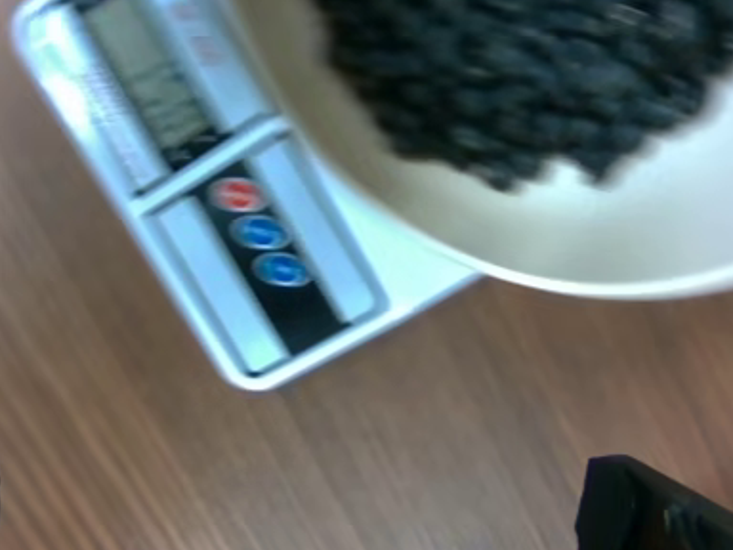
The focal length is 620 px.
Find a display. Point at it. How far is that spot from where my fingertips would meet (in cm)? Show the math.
Where the fingertips would meet: pixel (297, 484), depth: about 9.5 cm
Display: pixel (159, 92), depth: about 20.0 cm
Forward = object depth - fingertip depth = 20.0 - 9.5 = 10.5 cm
Right of the fingertips: about -4.5 cm
Down from the fingertips: about -8.8 cm
Total distance = sqrt(forward^2 + right^2 + down^2) = sqrt(10.5^2 + (-4.5)^2 + (-8.8)^2) = 14.4 cm
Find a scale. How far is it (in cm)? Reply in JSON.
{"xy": [294, 270], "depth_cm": 20.5}
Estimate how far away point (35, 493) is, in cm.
23.9
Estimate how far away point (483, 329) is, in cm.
22.7
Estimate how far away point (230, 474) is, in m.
0.24
